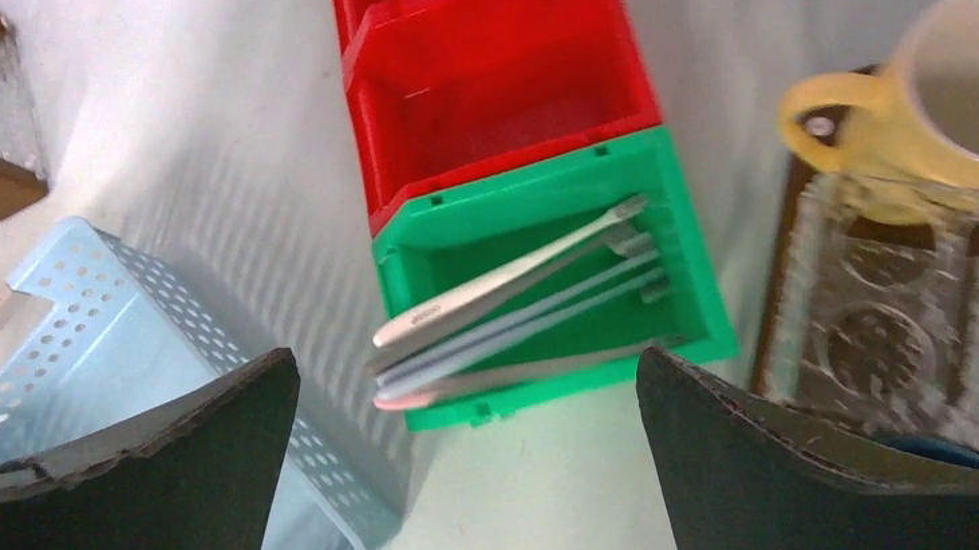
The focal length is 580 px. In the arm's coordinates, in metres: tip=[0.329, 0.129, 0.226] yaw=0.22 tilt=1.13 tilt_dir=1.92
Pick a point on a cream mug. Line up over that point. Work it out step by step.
Cream mug: pixel (964, 52)
Where the gripper would land: (540, 391)
Error right in the picture ≈ 0.183 m
Error up in the picture ≈ 0.133 m
Picture right, in the arm's axes = (cos(yaw), sin(yaw)) = (cos(0.22), sin(0.22)) = (0.976, 0.218)
Picture up, in the arm's axes = (-sin(yaw), cos(yaw)) = (-0.218, 0.976)
Move = error right × picture right + error up × picture up = 0.183 × (0.976, 0.218) + 0.133 × (-0.218, 0.976) = (0.150, 0.170) m
Goal = tip + move = (0.329, 0.129) + (0.150, 0.170) = (0.479, 0.299) m
Length of the move = √(0.150² + 0.170²) = 0.227 m
Lined up before moving (within 0.02 m)? 0.227 ≥ 0.02, so no
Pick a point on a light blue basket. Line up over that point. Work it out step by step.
Light blue basket: pixel (129, 344)
Where the gripper would land: (540, 391)
Error right in the picture ≈ -0.316 m
Error up in the picture ≈ 0.042 m
Picture right, in the arm's axes = (cos(yaw), sin(yaw)) = (cos(0.22), sin(0.22)) = (0.976, 0.218)
Picture up, in the arm's axes = (-sin(yaw), cos(yaw)) = (-0.218, 0.976)
Move = error right × picture right + error up × picture up = -0.316 × (0.976, 0.218) + 0.042 × (-0.218, 0.976) = (-0.318, -0.028) m
Goal = tip + move = (0.329, 0.129) + (-0.318, -0.028) = (0.011, 0.101) m
Length of the move = √((-0.318)² + (-0.028)²) = 0.319 m
Lined up before moving (within 0.02 m)? 0.319 ≥ 0.02, so no
